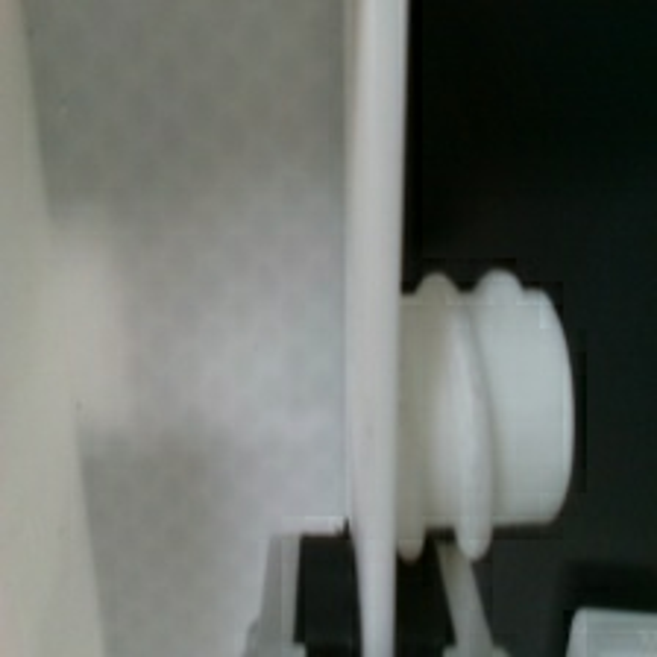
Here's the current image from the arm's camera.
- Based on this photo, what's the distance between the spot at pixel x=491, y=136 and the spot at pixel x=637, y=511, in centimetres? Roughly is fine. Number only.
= 7
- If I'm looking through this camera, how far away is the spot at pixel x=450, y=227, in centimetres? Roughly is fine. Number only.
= 10
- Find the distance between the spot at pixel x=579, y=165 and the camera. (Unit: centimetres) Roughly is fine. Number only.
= 10
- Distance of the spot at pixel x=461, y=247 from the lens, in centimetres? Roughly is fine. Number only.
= 10
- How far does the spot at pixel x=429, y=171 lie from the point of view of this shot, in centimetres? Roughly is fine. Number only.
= 10
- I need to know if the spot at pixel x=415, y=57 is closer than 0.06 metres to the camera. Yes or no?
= No
